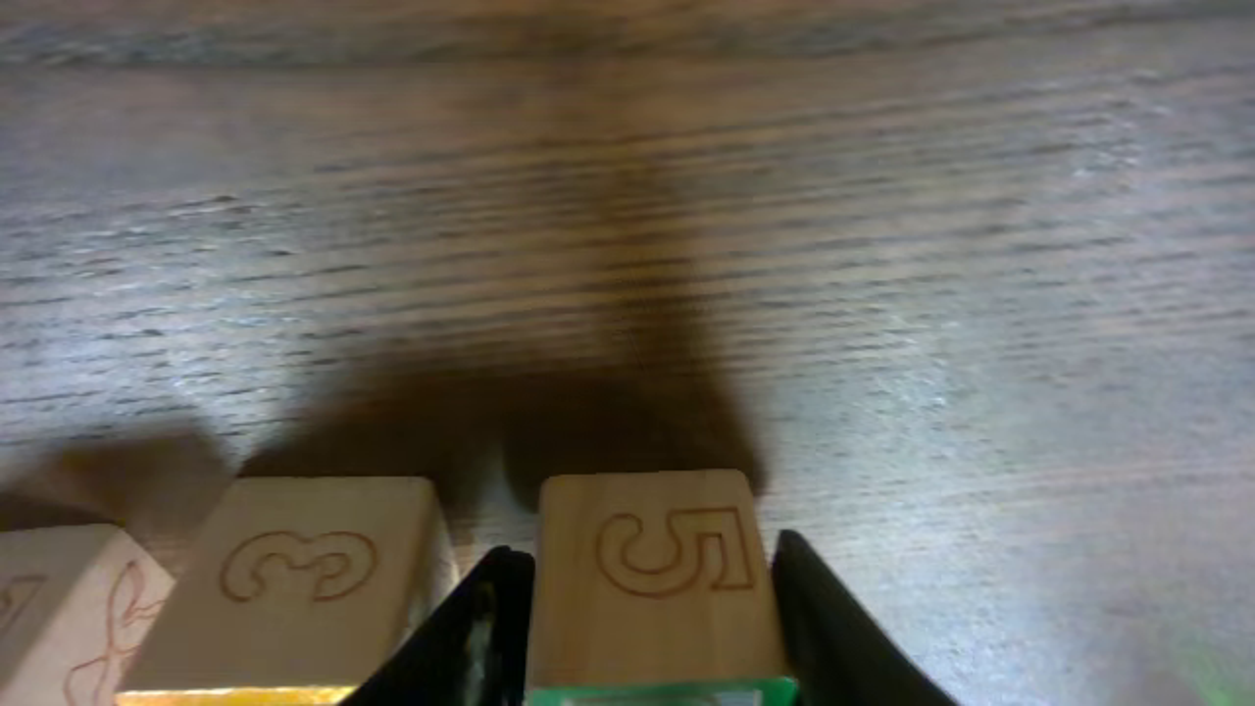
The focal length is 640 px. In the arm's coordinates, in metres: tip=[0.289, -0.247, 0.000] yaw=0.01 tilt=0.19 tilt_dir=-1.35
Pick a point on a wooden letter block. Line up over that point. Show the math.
Wooden letter block: pixel (655, 624)
Where the gripper would land: (619, 526)
Gap right in the picture ≈ 0.003 m
Gap up in the picture ≈ 0.015 m, after correcting for the viewing angle (in raw pixels, the point is below the landing spot)
Picture right, in the arm's axes = (cos(yaw), sin(yaw)) = (cos(0.01), sin(0.01)) = (1.000, 0.010)
Picture up, in the arm's axes = (-sin(yaw), cos(yaw)) = (-0.010, 1.000)
Move = gap right × picture right + gap up × picture up = 0.003 × (1.000, 0.010) + 0.015 × (-0.010, 1.000) = (0.003, 0.015) m
New position = tip + move = (0.289, -0.247) + (0.003, 0.015) = (0.292, -0.232) m
Distance to move = √(0.003² + 0.015²) = 0.015 m
Already lined up (within 0.02 m)? 0.015 < 0.02, so yes
